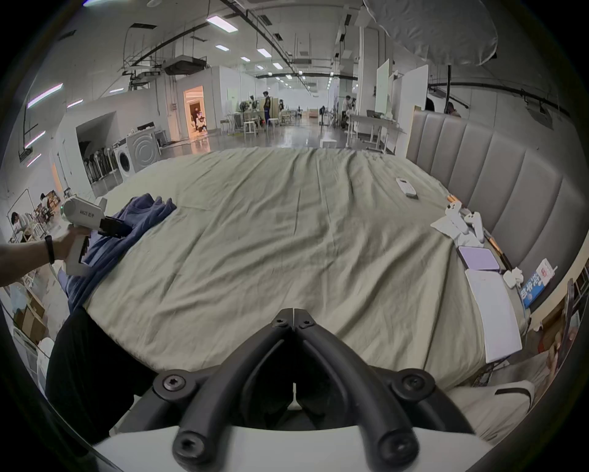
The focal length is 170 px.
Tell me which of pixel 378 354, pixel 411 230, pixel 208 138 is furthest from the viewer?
pixel 208 138

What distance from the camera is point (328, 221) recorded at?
1.261ft

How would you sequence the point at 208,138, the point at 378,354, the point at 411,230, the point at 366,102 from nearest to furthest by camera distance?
the point at 378,354
the point at 411,230
the point at 366,102
the point at 208,138

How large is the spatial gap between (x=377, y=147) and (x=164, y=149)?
274.19 inches

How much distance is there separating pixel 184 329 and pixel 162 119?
867.8 centimetres

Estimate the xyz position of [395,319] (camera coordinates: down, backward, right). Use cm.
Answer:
(12.0, -20.6, 14.6)

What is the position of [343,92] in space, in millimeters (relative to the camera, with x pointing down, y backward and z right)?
(-5744, -5262, 1943)

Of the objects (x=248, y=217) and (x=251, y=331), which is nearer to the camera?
(x=251, y=331)

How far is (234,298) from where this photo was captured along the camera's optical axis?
23.9 cm

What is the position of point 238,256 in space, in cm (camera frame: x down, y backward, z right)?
(3.7, -30.2, -10.1)

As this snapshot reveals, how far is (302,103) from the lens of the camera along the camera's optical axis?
18.970 feet

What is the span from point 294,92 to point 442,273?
7.902 meters

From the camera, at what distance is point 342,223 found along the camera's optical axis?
0.376 metres

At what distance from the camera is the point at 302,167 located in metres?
0.658

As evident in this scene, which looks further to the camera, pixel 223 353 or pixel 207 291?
pixel 207 291

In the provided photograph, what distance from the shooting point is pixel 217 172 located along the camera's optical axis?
64.3cm

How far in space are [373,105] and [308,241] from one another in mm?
6174

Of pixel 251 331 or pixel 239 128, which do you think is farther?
pixel 239 128

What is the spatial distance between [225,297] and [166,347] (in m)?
0.122

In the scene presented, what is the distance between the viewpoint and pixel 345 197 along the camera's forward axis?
467mm

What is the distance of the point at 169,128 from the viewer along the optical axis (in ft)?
16.762

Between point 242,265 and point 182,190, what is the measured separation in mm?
454

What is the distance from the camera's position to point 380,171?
669 millimetres
